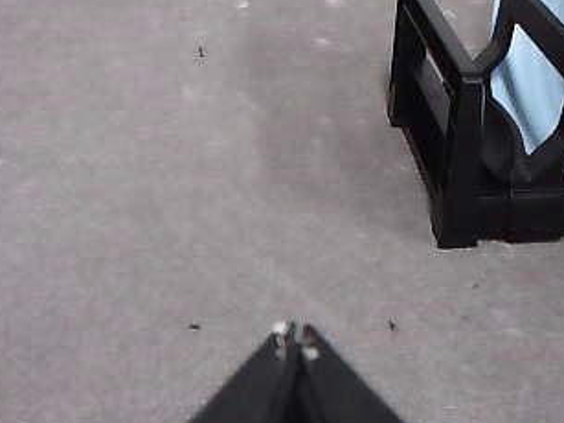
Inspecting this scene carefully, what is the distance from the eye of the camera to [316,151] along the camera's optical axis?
40.4 centimetres

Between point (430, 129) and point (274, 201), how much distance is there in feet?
0.25

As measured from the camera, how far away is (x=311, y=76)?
18.51 inches

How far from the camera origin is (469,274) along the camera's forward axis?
0.33m

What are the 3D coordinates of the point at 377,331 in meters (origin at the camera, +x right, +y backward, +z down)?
(0.035, -0.302, 0.044)

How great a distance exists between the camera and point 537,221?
1.129 feet

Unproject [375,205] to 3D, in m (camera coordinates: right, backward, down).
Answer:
(0.041, -0.367, -0.003)

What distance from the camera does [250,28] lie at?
526mm

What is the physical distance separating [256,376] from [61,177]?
0.955 feet

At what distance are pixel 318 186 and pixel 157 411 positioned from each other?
14.3 centimetres

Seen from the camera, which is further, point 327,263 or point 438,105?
point 438,105

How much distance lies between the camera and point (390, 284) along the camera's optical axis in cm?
32.4

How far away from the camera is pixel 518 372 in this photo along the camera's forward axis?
0.29 m

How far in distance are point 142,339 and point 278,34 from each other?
27.5 centimetres

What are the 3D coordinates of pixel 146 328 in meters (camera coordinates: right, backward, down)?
(-0.049, -0.302, 0.042)

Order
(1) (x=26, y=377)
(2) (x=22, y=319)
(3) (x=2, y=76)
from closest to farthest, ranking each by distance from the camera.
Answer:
1. (1) (x=26, y=377)
2. (2) (x=22, y=319)
3. (3) (x=2, y=76)

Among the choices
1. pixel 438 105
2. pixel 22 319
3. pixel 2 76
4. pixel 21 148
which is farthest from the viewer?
pixel 2 76

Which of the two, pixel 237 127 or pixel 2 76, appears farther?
pixel 2 76

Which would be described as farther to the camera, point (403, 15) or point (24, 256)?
point (403, 15)

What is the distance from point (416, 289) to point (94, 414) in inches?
5.00

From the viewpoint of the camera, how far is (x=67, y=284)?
322 mm

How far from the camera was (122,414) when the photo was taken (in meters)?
0.27

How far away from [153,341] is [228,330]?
27mm
